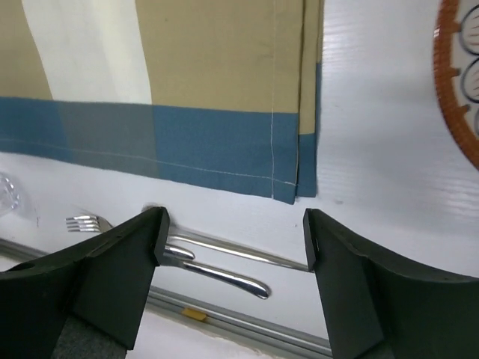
Prompt: Relative to the photo, should the round flower-patterned orange-rimmed plate at (456,16) be pushed down or up so it arrives at the fork at (178,257)?
Response: down

Prompt: As seen in the picture, which way should the gripper move horizontally to make room between itself and the round flower-patterned orange-rimmed plate at (456,16)?
Response: left

Prompt: For alignment with the gripper, which side of the frame should the fork at (178,257) be shifted toward?
Response: right

Prompt: Moving the fork at (178,257) so it sits at the round flower-patterned orange-rimmed plate at (456,16): farther from the camera, or closer to the camera?
Response: closer

